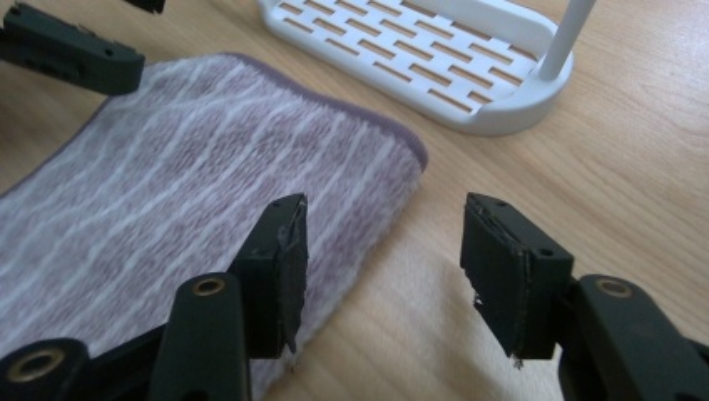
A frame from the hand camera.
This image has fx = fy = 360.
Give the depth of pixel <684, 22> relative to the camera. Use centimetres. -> 16.9
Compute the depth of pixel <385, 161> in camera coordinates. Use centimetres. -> 13.7
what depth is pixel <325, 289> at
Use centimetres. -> 11.9
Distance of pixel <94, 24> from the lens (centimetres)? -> 22.4
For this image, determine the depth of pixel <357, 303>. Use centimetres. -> 13.0
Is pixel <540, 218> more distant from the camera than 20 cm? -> No.
